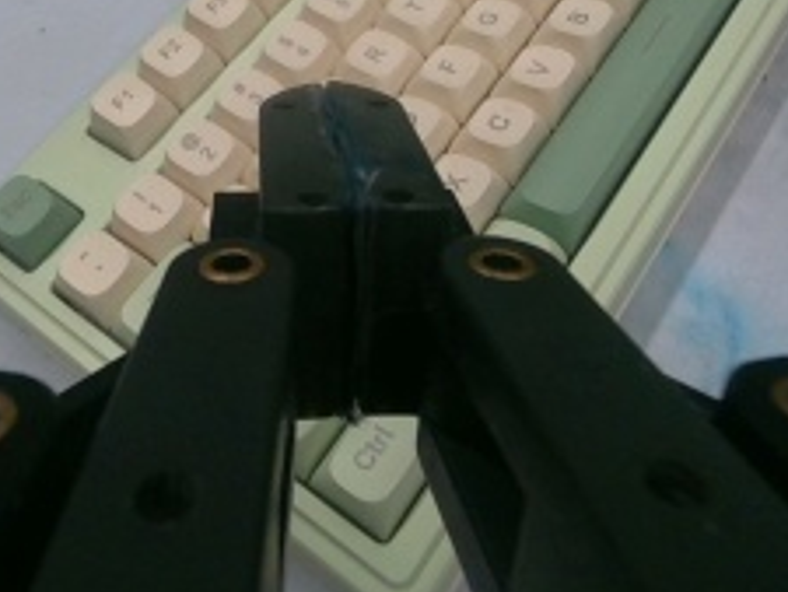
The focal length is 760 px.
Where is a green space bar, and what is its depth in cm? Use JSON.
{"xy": [576, 173], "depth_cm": 16.6}
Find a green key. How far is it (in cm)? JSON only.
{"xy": [33, 218], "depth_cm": 18.2}
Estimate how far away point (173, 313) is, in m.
0.07
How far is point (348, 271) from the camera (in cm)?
9.0
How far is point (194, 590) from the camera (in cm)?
4.6
